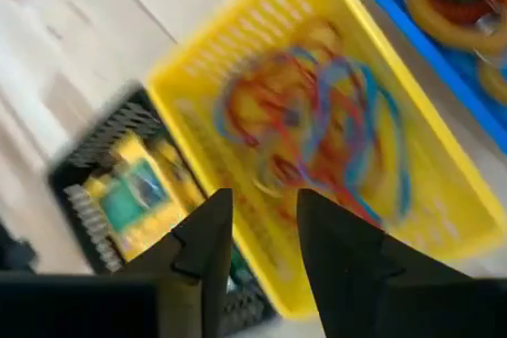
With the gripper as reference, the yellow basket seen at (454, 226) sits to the right.
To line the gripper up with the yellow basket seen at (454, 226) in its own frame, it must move four centimetres down.
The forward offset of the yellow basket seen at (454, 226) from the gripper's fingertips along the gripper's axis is five centimetres.
